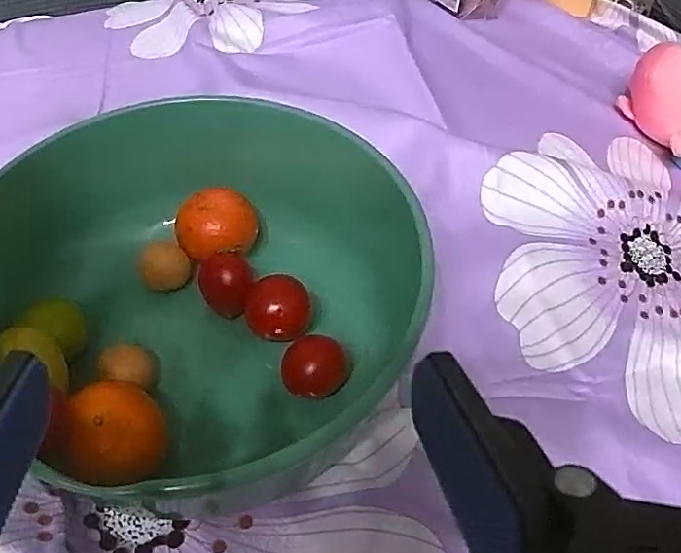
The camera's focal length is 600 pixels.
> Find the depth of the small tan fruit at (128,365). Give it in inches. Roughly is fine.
10 in
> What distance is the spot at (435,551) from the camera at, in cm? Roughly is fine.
22 cm
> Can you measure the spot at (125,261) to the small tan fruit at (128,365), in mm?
79 mm
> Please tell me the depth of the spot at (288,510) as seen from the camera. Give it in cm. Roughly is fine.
23 cm
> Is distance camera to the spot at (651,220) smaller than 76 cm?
yes
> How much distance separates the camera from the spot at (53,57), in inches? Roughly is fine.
18 in
